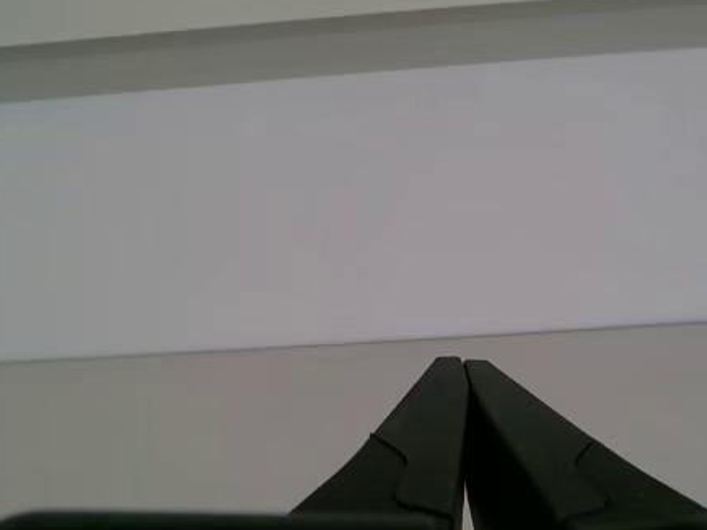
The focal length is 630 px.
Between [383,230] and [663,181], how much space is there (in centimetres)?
20.7

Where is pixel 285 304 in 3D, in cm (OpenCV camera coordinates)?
(-5.3, 3.1, 51.0)

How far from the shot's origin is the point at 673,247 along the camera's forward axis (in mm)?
457

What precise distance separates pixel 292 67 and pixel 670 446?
1.156 ft

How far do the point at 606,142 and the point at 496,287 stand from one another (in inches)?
5.34

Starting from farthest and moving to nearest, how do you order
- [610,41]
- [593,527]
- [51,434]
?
[51,434] > [610,41] > [593,527]

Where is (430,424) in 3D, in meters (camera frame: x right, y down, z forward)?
(0.010, 0.020, 0.076)

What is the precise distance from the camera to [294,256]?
49.1 cm

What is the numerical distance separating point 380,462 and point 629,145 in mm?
422

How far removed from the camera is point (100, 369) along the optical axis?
536 millimetres

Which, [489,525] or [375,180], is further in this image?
[375,180]

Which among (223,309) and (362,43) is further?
(223,309)

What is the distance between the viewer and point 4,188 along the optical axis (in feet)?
1.599

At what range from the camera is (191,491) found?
412 millimetres

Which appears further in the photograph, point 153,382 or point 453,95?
point 153,382

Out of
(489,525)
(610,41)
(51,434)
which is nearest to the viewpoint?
(489,525)

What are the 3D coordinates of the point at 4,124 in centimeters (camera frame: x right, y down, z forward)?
(-24.7, -10.0, 46.7)

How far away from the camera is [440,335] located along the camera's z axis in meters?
0.511

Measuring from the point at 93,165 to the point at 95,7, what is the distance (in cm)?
11.8

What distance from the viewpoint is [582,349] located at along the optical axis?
47.5 centimetres

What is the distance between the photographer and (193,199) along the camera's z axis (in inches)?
18.80

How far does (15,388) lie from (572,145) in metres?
0.473

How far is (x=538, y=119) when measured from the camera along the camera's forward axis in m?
0.428
